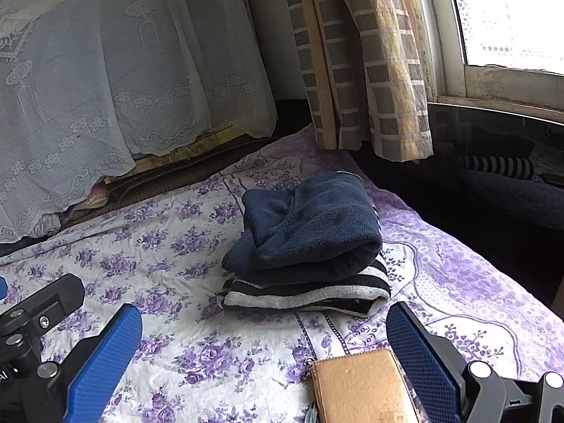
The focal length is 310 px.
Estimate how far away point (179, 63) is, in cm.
72.7
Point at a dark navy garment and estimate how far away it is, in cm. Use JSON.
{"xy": [316, 230], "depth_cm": 32.1}
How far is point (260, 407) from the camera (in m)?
0.245
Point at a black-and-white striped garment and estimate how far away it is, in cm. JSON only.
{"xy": [361, 295], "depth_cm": 30.1}
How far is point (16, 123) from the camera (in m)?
0.593
